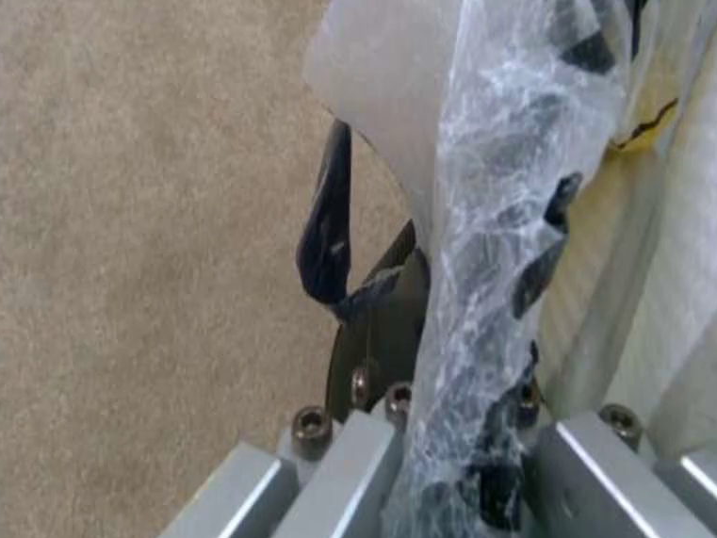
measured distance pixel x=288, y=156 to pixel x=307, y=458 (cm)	40
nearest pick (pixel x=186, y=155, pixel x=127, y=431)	pixel x=127, y=431
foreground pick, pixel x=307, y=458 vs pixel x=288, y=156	pixel x=307, y=458
